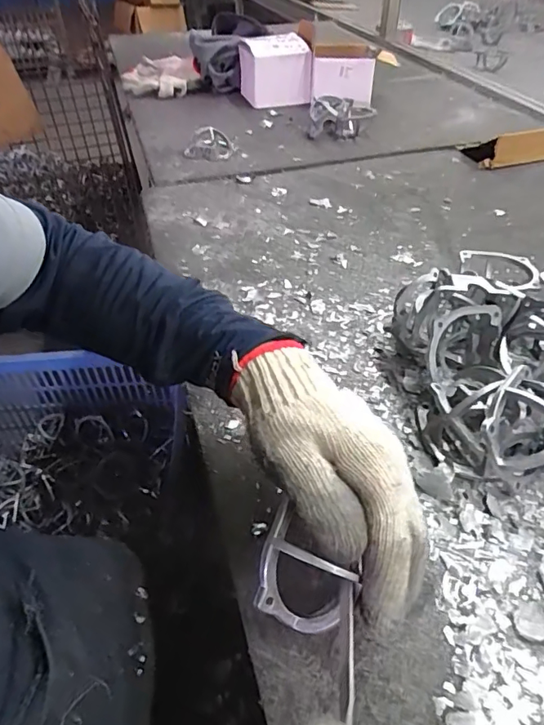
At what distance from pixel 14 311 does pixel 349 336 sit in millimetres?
324

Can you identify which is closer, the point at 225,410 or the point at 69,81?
the point at 225,410

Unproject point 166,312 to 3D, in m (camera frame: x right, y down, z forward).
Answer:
(-0.074, -0.035, 0.342)

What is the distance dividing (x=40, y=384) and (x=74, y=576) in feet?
2.47

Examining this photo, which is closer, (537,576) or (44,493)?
(537,576)

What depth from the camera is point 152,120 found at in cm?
102.6

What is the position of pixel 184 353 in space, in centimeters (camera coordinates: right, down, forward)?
(-6.3, -0.6, 35.0)

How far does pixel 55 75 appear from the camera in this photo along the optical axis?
6.948ft

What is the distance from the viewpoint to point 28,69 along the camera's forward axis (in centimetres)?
216.8

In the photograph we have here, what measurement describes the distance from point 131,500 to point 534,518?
84.1 cm

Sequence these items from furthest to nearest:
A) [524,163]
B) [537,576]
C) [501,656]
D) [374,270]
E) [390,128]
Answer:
[390,128] > [524,163] > [374,270] > [537,576] > [501,656]

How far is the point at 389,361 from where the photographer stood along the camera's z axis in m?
0.50

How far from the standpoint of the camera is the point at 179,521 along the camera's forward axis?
1015mm

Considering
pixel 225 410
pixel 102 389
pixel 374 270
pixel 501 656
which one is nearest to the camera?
pixel 501 656

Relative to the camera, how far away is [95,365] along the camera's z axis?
1058mm

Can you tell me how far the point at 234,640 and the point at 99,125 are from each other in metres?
2.26

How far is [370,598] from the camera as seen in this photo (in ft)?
0.86

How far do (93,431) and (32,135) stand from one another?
5.608 feet

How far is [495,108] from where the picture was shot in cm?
109.8

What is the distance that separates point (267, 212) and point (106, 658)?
592 millimetres

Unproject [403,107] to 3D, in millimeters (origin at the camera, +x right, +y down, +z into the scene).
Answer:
(312, -608, 1161)

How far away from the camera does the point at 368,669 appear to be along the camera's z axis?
0.30 m

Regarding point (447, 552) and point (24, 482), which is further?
point (24, 482)
